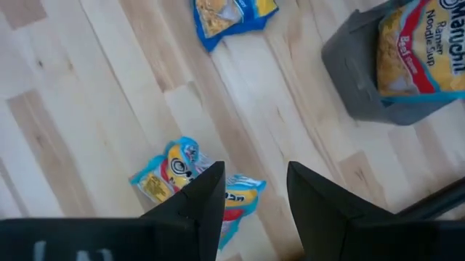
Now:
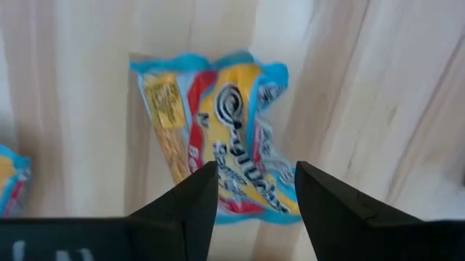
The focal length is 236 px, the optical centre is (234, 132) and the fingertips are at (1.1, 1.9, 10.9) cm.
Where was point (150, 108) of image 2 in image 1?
[151, 196]
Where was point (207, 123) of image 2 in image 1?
[174, 181]
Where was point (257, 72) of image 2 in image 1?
[179, 146]
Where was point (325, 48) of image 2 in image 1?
[218, 110]
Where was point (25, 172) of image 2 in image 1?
out of view
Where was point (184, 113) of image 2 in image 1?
[166, 185]
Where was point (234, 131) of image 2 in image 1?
[186, 176]
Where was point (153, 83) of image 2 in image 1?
[146, 183]
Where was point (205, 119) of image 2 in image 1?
[172, 179]
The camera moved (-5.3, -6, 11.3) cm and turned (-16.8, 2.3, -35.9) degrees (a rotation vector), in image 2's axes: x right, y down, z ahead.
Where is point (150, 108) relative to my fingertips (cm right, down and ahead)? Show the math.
In image 1: (151, 196)
Lens distortion: small
Corrected for the turn = (151, 196) rotated by (16.8, -2.3, 35.9) degrees = (140, 66)
Parallax in y = 66 - 108 = -42 px
Pixels from centre = 66 - 132 = -66 px
Depth = (focal length * move down - pixels from centre * move ahead) / parallax = (236 * (-6) - (-66) * 11.3) / (-42) = (-1416 - (-745.8)) / (-42) = -670.2 / (-42) = 16.0 cm
Right of the camera = (x - centre x) * depth / focal length = (150 - 234) * 16.0 / 236 = -5.7 cm
Down from the camera = (y - centre y) * depth / focal length = (108 - 132) * 16.0 / 236 = -1.6 cm
From the fingertips = (right, down, depth) - fingertips = (-5.7, -1.6, 16.0) - (1.1, 1.9, 10.9) = (-6.8, -3.5, 5.1) cm
Would the fingertips close on that exact spot? no
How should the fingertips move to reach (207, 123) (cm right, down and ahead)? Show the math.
In image 1: (174, 181)
Lens distortion: small
Corrected for the turn = (174, 181) rotated by (16.8, -2.3, 35.9) degrees = (168, 67)
Parallax in y = 67 - 123 = -56 px
Pixels from centre = 67 - 132 = -65 px
Depth = (focal length * move down - pixels from centre * move ahead) / parallax = (236 * (-6) - (-65) * 11.3) / (-56) = (-1416 - (-734.5)) / (-56) = -681.5 / (-56) = 12.2 cm
Right of the camera = (x - centre x) * depth / focal length = (207 - 234) * 12.2 / 236 = -1.4 cm
Down from the camera = (y - centre y) * depth / focal length = (123 - 132) * 12.2 / 236 = -0.5 cm
From the fingertips = (right, down, depth) - fingertips = (-1.4, -0.5, 12.2) - (1.1, 1.9, 10.9) = (-2.5, -2.4, 1.3) cm
Would the fingertips close on that exact spot? no
